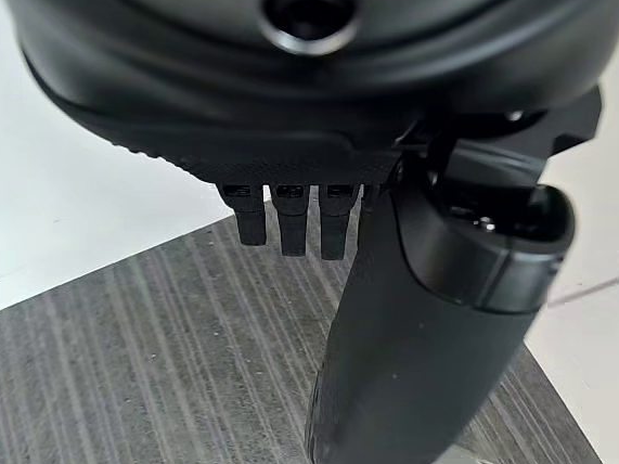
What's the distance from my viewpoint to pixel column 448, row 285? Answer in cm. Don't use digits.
six centimetres
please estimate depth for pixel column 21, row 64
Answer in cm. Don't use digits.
thirty-one centimetres
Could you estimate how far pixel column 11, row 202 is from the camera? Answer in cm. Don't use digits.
forty-three centimetres
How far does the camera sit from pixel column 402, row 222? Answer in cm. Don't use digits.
seven centimetres
